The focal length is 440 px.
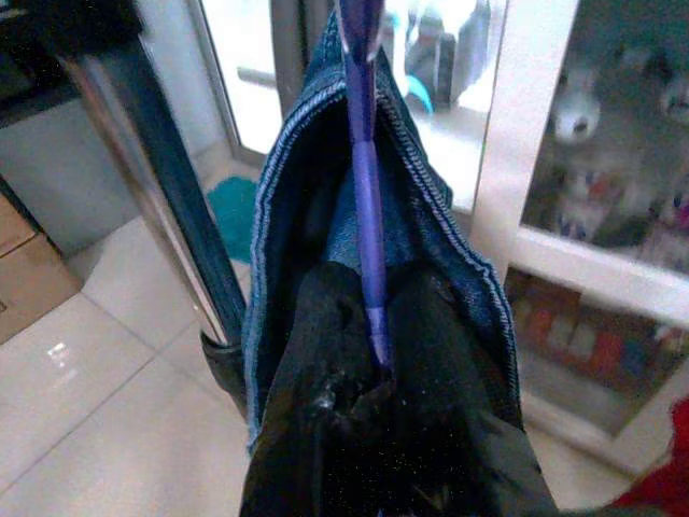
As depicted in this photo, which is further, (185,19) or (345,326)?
(185,19)

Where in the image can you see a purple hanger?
[364,162]

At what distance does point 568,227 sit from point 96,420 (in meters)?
0.992

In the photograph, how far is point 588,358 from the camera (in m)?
0.801

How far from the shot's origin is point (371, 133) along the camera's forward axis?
7.2cm

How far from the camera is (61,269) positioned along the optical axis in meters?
1.121

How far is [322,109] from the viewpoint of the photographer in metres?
0.079

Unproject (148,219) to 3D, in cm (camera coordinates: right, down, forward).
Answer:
(-5.6, -1.0, 12.3)

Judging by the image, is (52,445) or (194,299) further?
(52,445)

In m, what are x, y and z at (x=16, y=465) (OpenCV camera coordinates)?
(-0.670, 0.429, 0.879)

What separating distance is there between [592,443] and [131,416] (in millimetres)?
925

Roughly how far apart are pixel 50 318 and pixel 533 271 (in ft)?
3.827

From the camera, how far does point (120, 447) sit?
88.3 centimetres

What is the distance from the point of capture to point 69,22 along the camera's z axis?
93mm

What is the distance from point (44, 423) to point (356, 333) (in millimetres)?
1136

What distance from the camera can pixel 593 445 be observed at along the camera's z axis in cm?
80.6

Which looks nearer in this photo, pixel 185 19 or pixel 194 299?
pixel 194 299

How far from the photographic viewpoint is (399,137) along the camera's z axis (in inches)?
3.20
